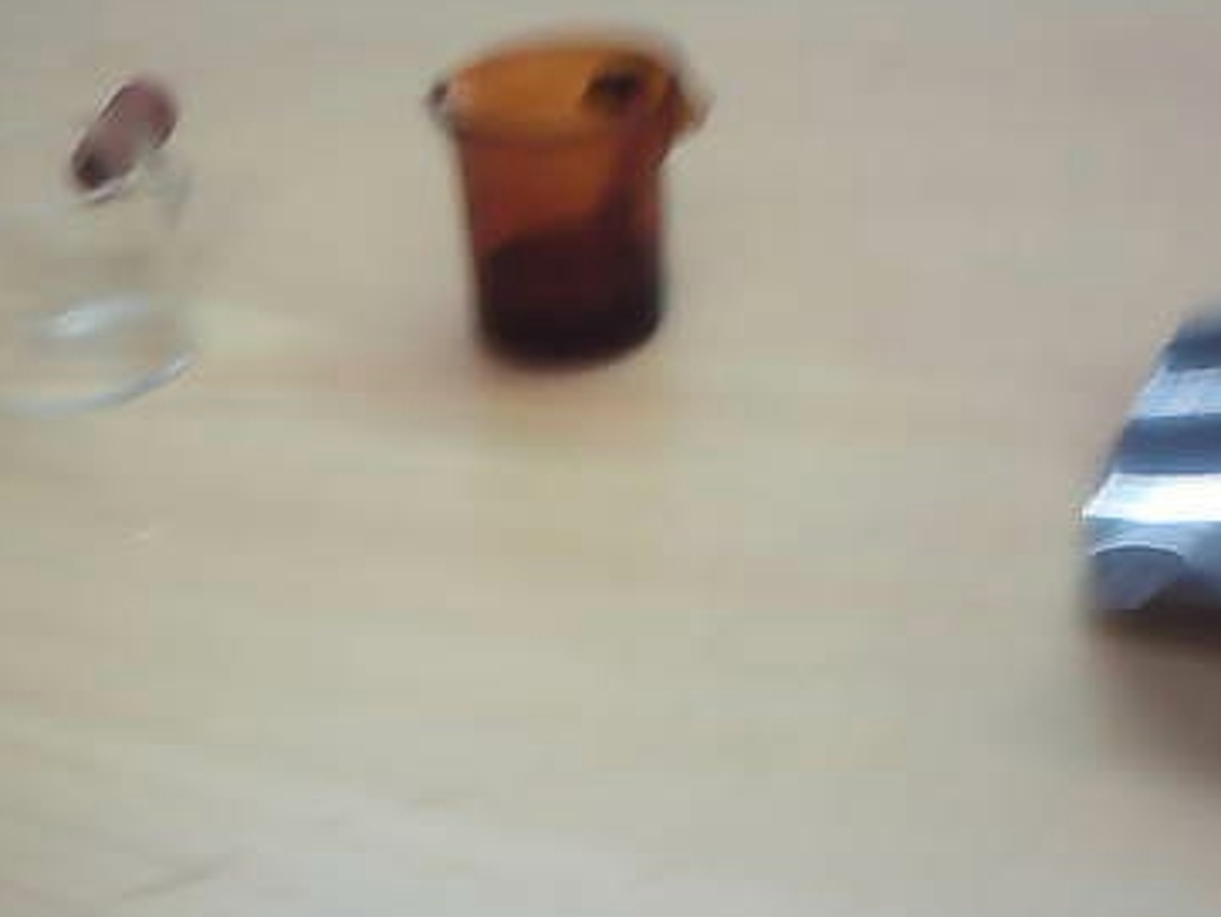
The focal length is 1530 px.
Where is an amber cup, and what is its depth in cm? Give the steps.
Position in the image: (563, 191)
Edge pixels: (550, 36), (620, 356)
Size in pixels = √((620 - 550)² + (356 - 36)²) = 328 px
True size ≈ 8.2 cm
Distance = focal length · true size / size in pixels = 1530 · 8.2 / 328 = 38.2 cm
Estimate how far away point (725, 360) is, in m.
0.375
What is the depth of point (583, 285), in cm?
36.8
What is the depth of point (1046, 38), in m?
0.498
